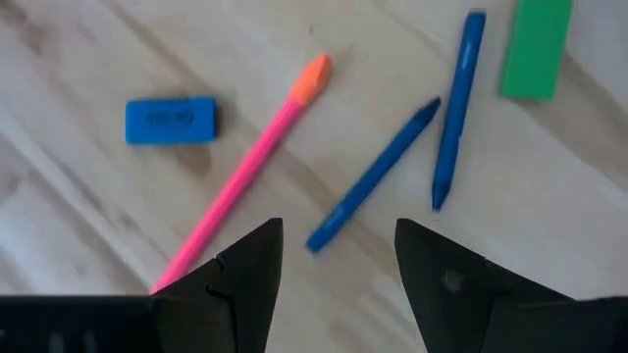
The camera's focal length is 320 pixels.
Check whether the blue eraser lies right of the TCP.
No.

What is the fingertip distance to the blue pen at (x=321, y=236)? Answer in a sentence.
Measured at the fingertips, my distance to the blue pen at (x=321, y=236) is 4.0 cm.

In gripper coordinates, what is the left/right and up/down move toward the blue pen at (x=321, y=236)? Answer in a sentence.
In gripper coordinates, pointing the fingers straight at the blue pen at (x=321, y=236) calls for a shift of 0.8 cm left and 2.0 cm down.

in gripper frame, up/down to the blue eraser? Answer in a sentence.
In the wrist view, the vertical jog that puts the tool tip in line with the blue eraser is 2.9 cm up.

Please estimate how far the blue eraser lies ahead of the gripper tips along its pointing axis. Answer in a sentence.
The axial distance from the jaws to the blue eraser is 6.0 cm.

